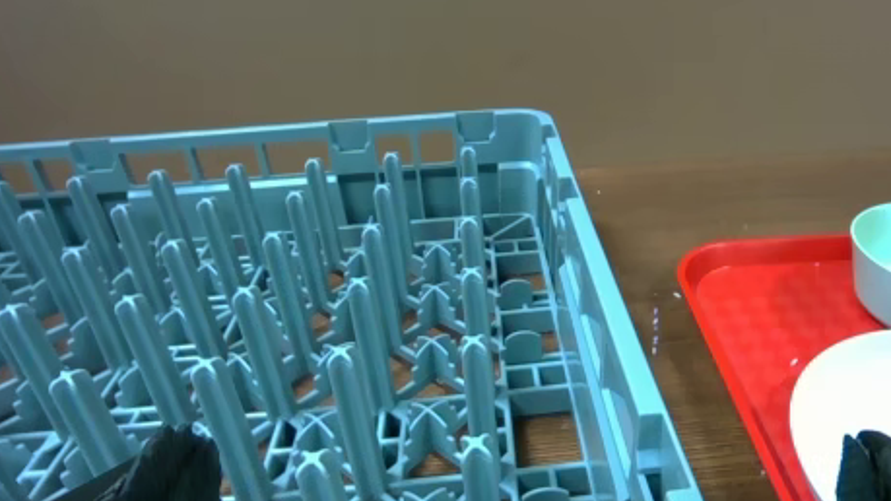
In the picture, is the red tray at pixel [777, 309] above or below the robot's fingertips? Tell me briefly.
In the picture, the red tray at pixel [777, 309] is above the robot's fingertips.
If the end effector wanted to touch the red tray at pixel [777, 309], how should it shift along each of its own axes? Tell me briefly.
Move 159mm right, 144mm down and 276mm forward.
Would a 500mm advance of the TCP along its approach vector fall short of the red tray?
no
